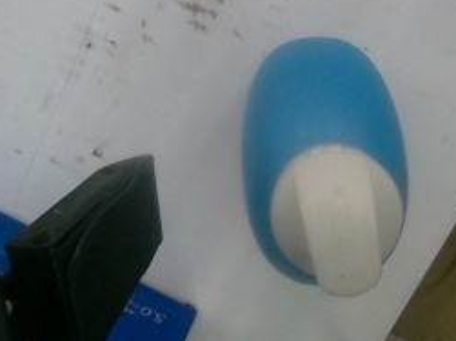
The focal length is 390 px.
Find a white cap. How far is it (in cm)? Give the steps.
Pixel: (338, 222)
Edge pixels: (295, 266), (381, 167)
Size in pixels = sqrt((381 - 295)**2 + (266 - 167)**2) = 131 px
Real size ~ 3.2 cm
Distance from the camera = focal length * real size / size in pixels = 390 * 3.2 / 131 = 9.5 cm
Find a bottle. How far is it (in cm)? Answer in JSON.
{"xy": [320, 111], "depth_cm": 10.8}
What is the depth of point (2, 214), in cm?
28.7
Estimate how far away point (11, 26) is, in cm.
27.3
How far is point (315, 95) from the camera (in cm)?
11.3
